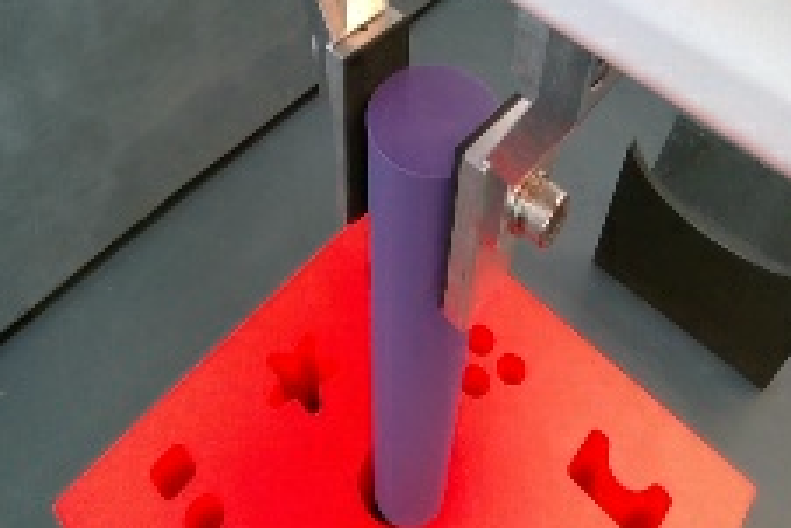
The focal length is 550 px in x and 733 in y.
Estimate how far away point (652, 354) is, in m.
0.34
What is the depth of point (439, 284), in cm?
14.5
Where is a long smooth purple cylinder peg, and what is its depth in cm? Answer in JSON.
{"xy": [418, 120], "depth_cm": 12.9}
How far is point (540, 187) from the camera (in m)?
0.11
